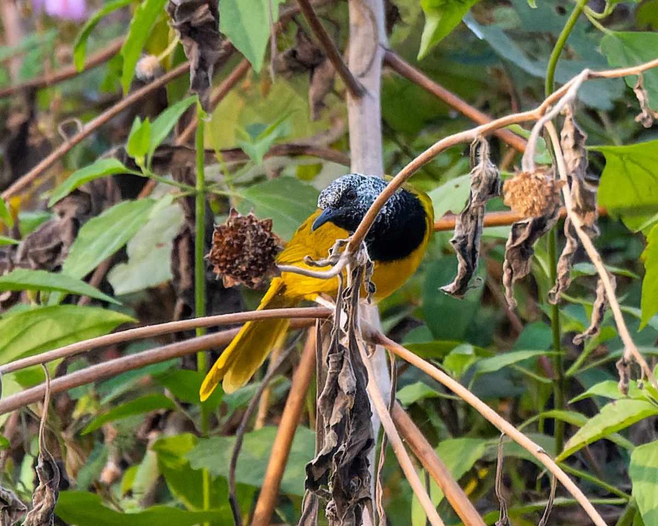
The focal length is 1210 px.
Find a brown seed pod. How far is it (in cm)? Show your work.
Position in the image: (243, 250)
Edges: (243, 282), (244, 216)
Apparent size = √((244 − 243)² + (282 − 216)²) = 66 px
True size ≈ 3.2 cm
Distance = focal length × true size ÷ apparent size = 1210 × 3.2 ÷ 66 = 58.7 cm
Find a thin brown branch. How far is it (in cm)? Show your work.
Position in the image: (449, 98)
Edges: (384, 55), (524, 148)
Apparent size = √((524 − 384)² + (148 − 55)²) = 168 px
True size ≈ 10.6 cm
Distance = focal length × true size ÷ apparent size = 1210 × 10.6 ÷ 168 = 76.3 cm
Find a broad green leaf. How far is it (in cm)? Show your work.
Position in the image: (255, 457)
Edges: (187, 455), (310, 459)
Apparent size = √((310 − 187)² + (459 − 455)²) = 123 px
True size ≈ 7.3 cm
Distance = focal length × true size ÷ apparent size = 1210 × 7.3 ÷ 123 = 71.8 cm
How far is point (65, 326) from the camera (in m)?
0.63
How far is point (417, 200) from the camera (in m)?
0.82
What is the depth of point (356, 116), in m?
0.72
